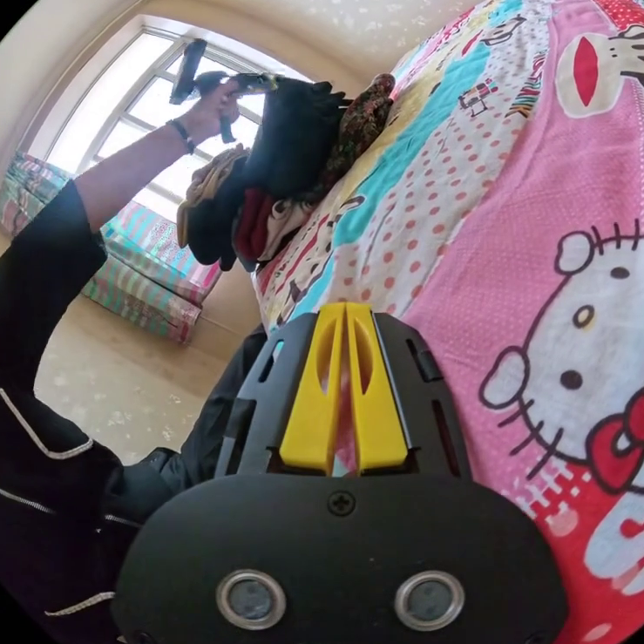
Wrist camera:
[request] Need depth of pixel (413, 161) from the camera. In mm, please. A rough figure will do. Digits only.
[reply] 235
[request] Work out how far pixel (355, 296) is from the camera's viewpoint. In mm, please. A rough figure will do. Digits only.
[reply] 194
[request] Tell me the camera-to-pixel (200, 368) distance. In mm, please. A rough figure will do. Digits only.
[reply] 1652
